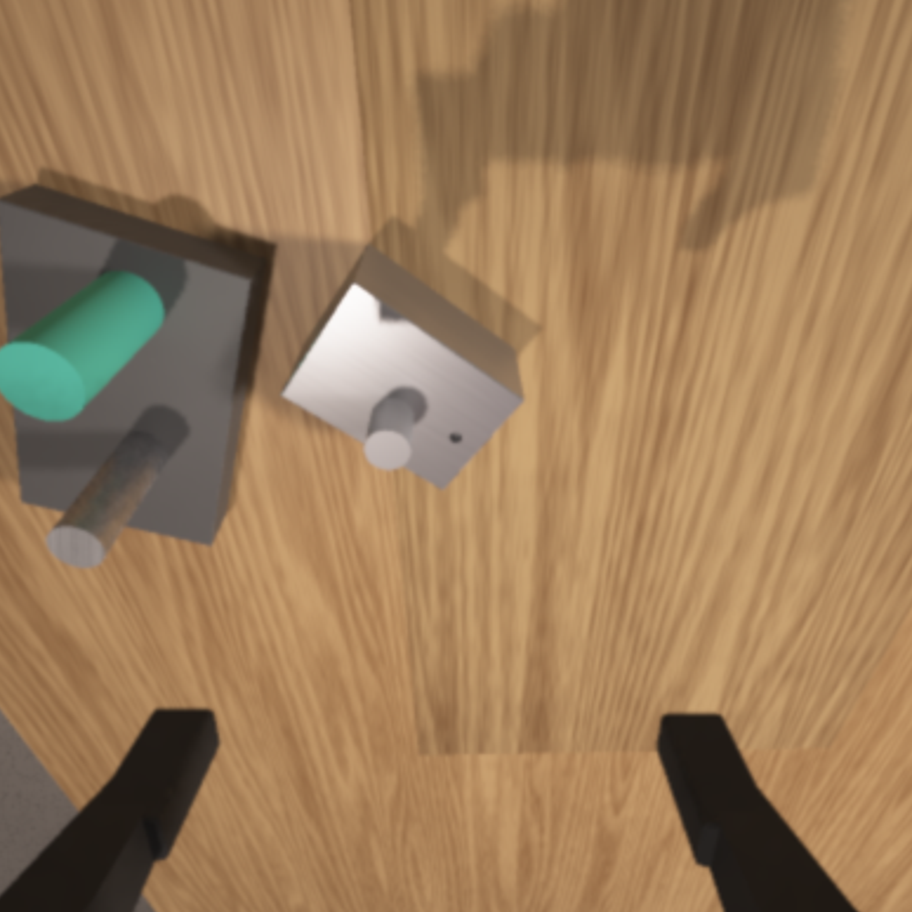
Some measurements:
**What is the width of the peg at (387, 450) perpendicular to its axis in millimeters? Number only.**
14

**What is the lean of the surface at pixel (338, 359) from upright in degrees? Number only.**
90

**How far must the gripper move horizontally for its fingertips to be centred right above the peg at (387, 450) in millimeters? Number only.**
20

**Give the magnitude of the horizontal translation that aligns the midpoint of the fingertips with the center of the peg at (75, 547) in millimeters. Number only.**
120

